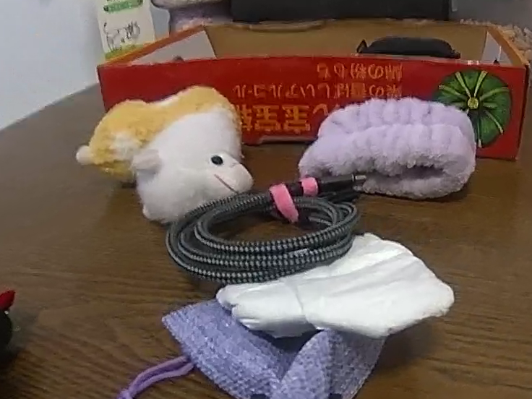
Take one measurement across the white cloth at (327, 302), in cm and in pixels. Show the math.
Real size ≈ 6.1 cm
Endpoints: (254, 330), (426, 266)
Size in pixels = √((426 − 254)² + (330 − 266)²) = 184 px
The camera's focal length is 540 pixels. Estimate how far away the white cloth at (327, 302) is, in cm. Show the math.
Distance from the camera = focal length × real size ÷ size in pixels = 540 × 6.1 ÷ 184 = 17.9 cm
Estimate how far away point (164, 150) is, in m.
0.28
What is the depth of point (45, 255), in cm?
28.4
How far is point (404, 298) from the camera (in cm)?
15.9
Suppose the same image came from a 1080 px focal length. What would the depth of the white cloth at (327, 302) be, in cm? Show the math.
Distance from the camera = focal length × real size ÷ size in pixels = 1080 × 6.1 ÷ 184 = 35.8 cm
